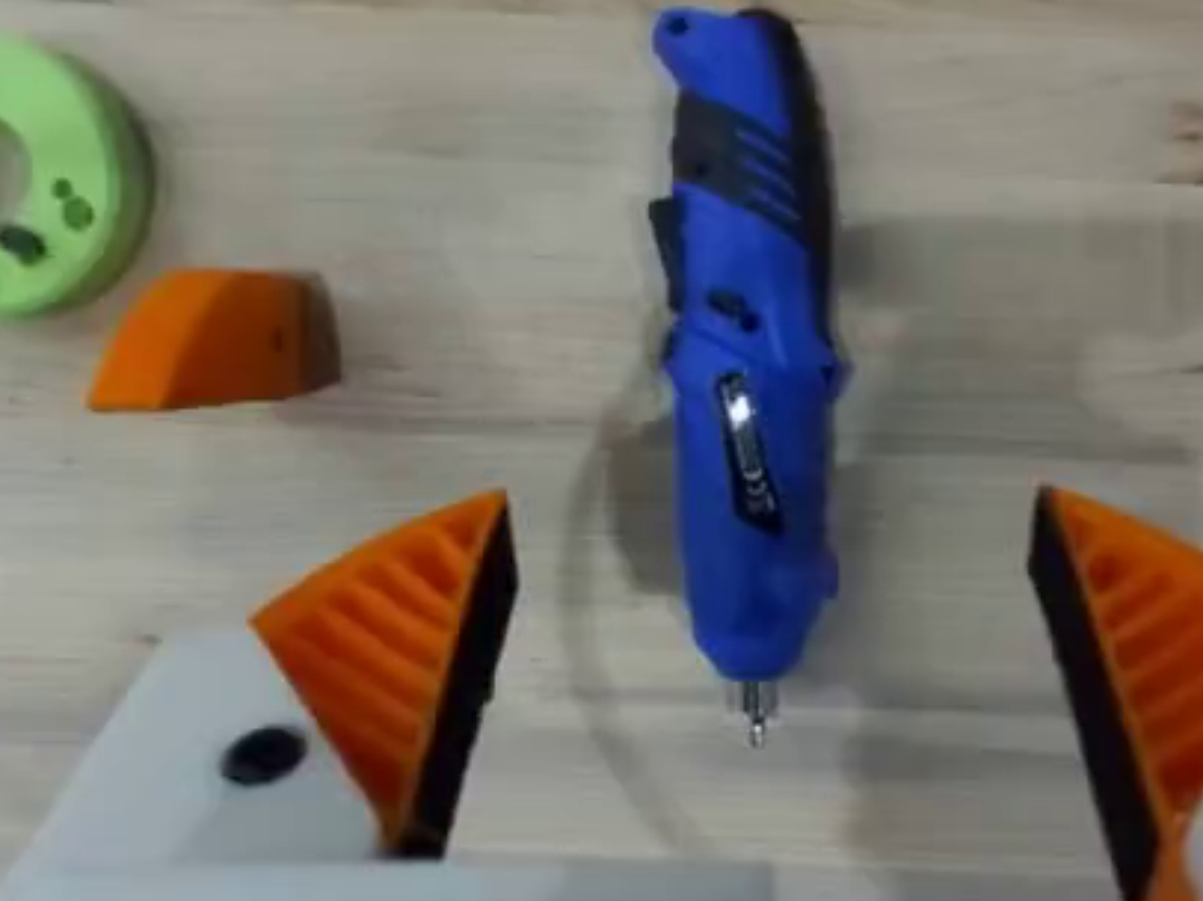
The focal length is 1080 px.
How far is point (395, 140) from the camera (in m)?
0.352
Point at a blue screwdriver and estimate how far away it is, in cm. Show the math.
Position in the image: (748, 214)
Edges: (727, 14), (776, 680)
Size in the image = sqrt((776 - 727)^2 + (680 - 14)^2) = 668 px
True size ≈ 19.8 cm
Distance = focal length * true size / size in the image = 1080 * 19.8 / 668 = 32.0 cm
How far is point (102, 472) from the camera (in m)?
0.365
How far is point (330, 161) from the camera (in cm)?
35.3
